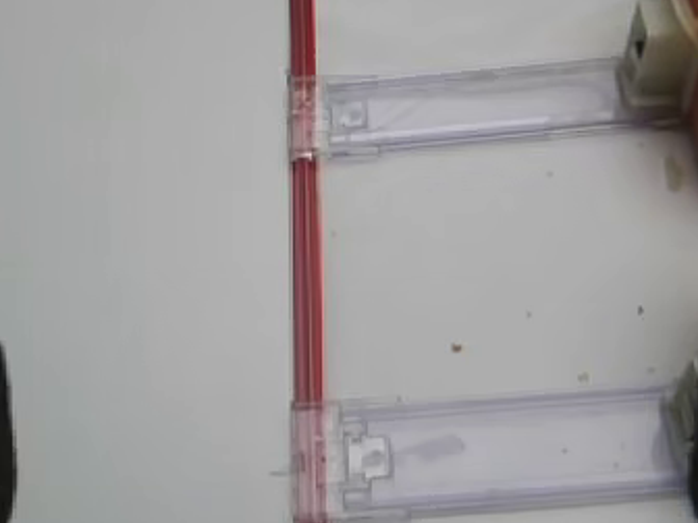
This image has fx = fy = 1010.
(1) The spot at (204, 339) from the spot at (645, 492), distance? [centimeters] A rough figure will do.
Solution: 16
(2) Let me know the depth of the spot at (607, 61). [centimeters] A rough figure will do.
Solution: 41
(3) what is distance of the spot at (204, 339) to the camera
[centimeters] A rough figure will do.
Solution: 37
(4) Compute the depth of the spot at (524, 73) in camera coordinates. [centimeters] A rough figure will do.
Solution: 41
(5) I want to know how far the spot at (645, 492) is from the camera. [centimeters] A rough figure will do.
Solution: 33
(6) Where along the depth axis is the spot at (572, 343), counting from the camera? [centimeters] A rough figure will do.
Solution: 35
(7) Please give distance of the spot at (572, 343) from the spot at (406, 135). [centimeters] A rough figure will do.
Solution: 11
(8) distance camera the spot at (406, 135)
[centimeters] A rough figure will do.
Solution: 40
